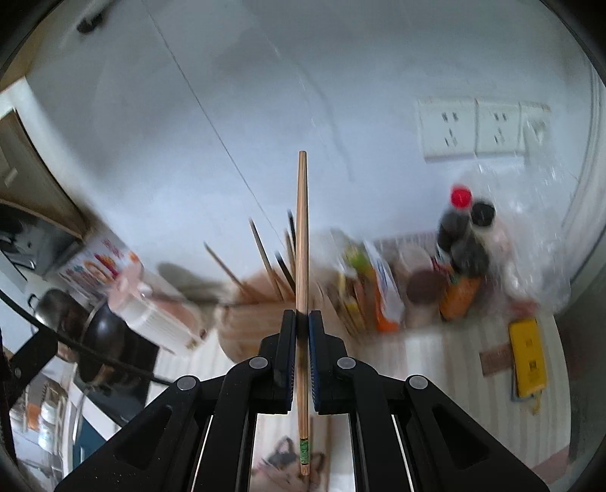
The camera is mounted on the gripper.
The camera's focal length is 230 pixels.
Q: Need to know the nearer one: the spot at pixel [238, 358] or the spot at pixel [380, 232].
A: The spot at pixel [238, 358].
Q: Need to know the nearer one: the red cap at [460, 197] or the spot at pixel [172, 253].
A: The red cap at [460, 197].
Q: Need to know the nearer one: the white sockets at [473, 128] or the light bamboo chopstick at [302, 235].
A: The light bamboo chopstick.
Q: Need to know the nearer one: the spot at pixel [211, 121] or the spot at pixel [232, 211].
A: The spot at pixel [211, 121].
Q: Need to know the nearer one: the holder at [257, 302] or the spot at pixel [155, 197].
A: The holder at [257, 302].
